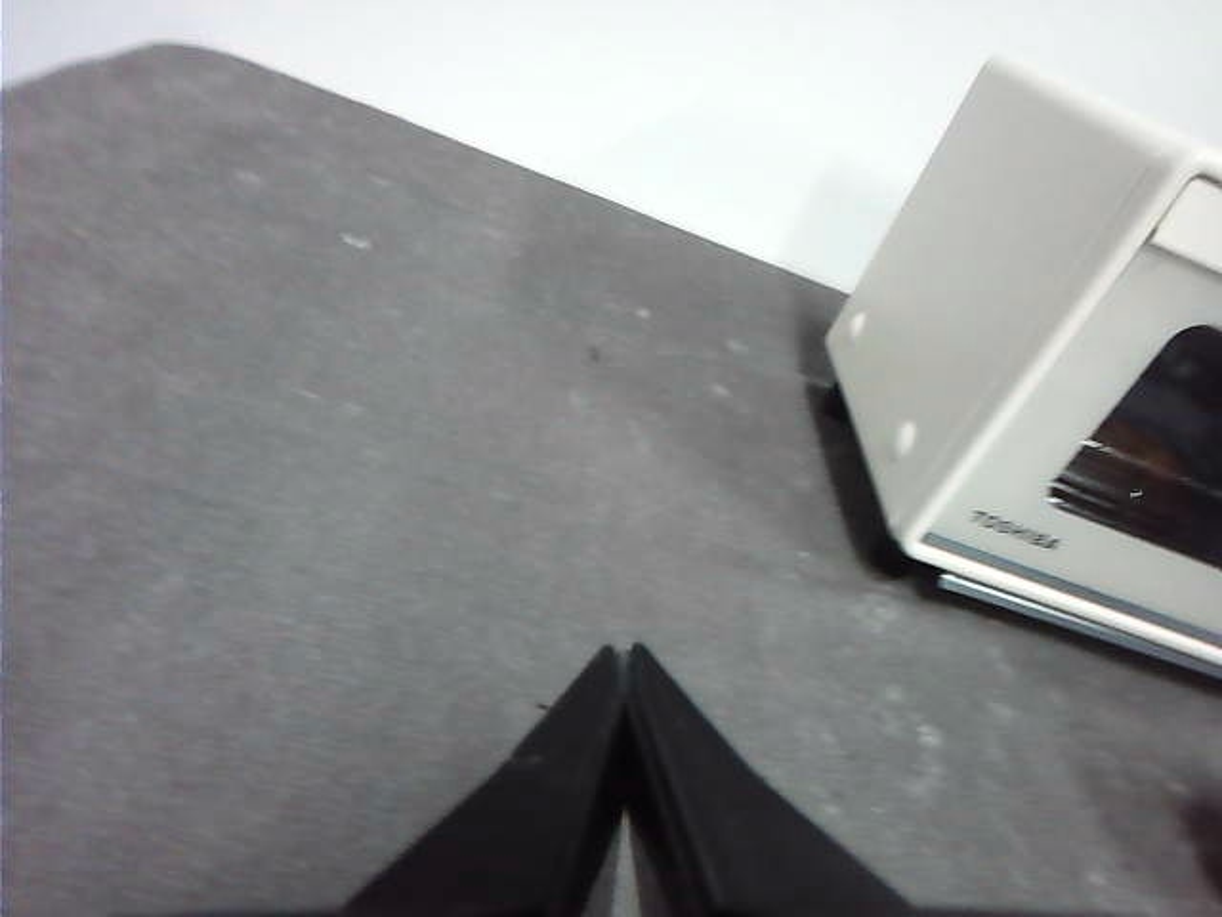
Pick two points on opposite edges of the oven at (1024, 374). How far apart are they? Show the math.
Real span: about 24.7 cm
Opposite edges: (1024, 75), (1024, 614)
Span in pixels = 614 - 75 = 539 px
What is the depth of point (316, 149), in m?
0.563
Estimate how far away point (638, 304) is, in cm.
55.9
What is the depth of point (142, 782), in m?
0.206
